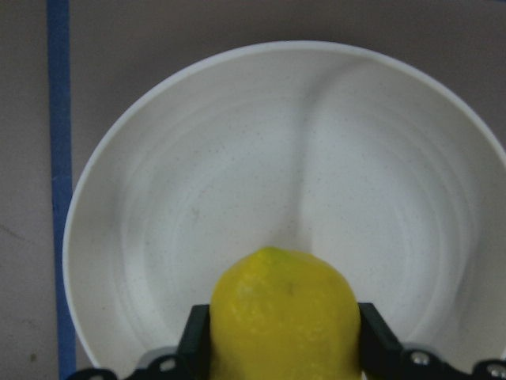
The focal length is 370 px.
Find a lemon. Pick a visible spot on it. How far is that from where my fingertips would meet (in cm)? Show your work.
Where the fingertips would meet: pixel (281, 322), depth: about 16.0 cm
Lemon: pixel (285, 316), depth: about 11.8 cm
Ahead = object depth - fingertip depth = 11.8 - 16.0 = -4.2 cm
Right of the fingertips: about -0.2 cm
Down from the fingertips: about -1.7 cm
Straight-line distance = sqrt(ahead^2 + right^2 + down^2) = sqrt((-4.2)^2 + (-0.2)^2 + (-1.7)^2) = 4.5 cm
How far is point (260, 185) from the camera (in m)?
0.17
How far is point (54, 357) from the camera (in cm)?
20.1
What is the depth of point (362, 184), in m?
0.17
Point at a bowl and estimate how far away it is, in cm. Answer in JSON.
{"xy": [326, 150], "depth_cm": 16.4}
